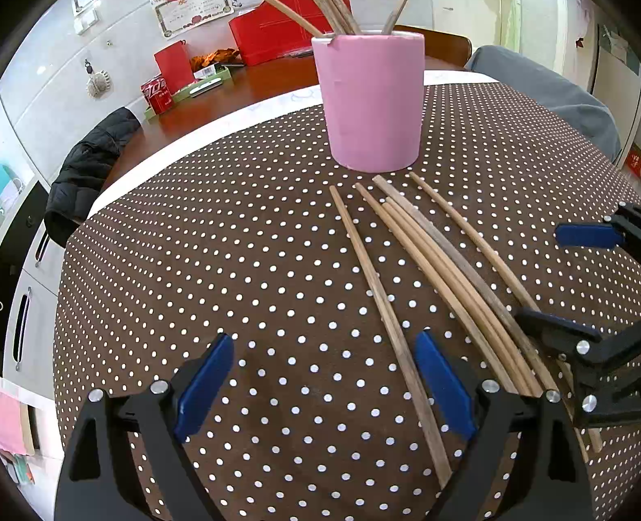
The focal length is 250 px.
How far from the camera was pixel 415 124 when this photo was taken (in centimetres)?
16.0

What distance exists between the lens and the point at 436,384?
0.270ft

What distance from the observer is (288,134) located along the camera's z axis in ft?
0.81

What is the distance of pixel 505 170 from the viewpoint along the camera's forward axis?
17.4 centimetres

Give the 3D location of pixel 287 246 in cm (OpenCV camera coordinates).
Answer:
(-2.2, -0.9, 16.1)

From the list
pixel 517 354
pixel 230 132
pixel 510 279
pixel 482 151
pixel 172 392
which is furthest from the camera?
pixel 230 132

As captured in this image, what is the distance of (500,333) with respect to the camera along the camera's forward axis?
0.10 m

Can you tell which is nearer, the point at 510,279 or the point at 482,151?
the point at 510,279

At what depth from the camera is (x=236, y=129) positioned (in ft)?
0.92

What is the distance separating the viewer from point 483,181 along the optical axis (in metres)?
0.17

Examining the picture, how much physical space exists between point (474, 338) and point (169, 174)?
1.102ft

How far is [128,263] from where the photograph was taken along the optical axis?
182mm

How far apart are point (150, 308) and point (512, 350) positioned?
0.767 ft

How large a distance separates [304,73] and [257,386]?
0.55m

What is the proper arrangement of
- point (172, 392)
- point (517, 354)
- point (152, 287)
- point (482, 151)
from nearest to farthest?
point (172, 392), point (517, 354), point (152, 287), point (482, 151)

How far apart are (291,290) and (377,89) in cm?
13.8

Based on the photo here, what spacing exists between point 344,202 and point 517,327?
0.463 feet

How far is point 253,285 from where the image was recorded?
5.85 inches

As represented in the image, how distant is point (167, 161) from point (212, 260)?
0.22m

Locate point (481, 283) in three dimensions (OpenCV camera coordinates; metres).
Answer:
(0.093, 0.013, 0.124)

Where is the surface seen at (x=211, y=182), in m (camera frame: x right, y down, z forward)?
(-0.105, -0.075, 0.218)

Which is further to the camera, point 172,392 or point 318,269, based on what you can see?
point 318,269

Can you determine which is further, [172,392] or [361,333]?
[361,333]
